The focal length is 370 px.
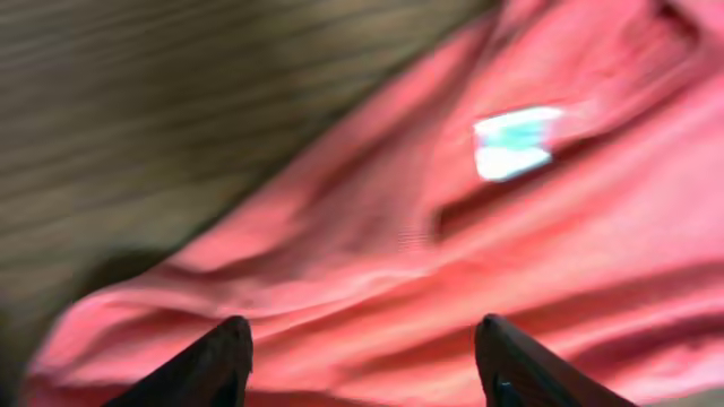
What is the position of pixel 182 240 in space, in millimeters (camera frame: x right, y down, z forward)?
(-84, 17, 169)

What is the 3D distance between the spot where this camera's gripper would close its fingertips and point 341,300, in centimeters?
8.7

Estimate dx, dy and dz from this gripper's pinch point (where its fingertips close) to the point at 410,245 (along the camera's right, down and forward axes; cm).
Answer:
(2.3, -1.3, 8.5)

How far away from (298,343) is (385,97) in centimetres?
12.8

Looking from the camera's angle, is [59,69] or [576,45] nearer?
[59,69]

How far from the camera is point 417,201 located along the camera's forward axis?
189mm

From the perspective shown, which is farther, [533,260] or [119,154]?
[533,260]

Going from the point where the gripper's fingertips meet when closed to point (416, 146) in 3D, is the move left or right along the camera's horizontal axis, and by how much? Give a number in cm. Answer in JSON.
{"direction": "right", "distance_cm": 2.7}

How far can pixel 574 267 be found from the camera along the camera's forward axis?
8.19 inches

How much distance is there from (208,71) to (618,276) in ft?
0.808

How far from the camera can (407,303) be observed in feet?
0.620

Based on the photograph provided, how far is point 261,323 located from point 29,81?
0.145 meters

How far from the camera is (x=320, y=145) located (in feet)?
0.588

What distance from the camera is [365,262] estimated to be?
18.2 centimetres

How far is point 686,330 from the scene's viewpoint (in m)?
0.212

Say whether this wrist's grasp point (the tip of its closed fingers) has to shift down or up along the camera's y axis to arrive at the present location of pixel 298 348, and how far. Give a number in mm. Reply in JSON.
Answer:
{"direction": "down", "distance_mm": 36}

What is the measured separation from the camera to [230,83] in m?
0.171

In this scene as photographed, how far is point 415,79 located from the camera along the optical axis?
186 mm

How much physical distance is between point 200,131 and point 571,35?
195 mm

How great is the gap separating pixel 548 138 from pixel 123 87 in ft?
0.698

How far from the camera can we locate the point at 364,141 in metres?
0.183

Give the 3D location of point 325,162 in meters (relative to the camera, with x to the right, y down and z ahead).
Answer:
(-0.019, -0.021, 0.180)

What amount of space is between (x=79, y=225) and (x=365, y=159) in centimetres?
13.2

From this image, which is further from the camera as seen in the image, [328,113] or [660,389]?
[660,389]

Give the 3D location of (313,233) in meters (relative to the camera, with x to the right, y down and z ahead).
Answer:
(-0.025, 0.014, 0.178)
